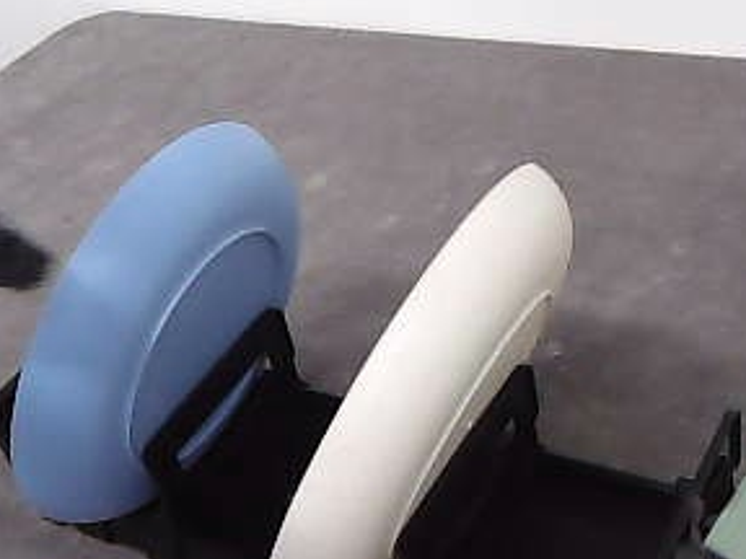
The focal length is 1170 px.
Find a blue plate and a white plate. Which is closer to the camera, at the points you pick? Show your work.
Blue plate: pixel (190, 252), depth ≈ 47.4 cm
White plate: pixel (467, 324), depth ≈ 35.6 cm
Compare the depths: 35.6 < 47.4
Closer: white plate
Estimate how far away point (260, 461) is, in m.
0.576
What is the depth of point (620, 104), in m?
0.759
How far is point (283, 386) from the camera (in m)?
0.597
